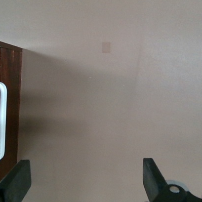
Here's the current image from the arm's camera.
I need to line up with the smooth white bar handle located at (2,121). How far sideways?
left 18.5cm
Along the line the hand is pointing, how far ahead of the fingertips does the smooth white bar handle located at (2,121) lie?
22.3cm
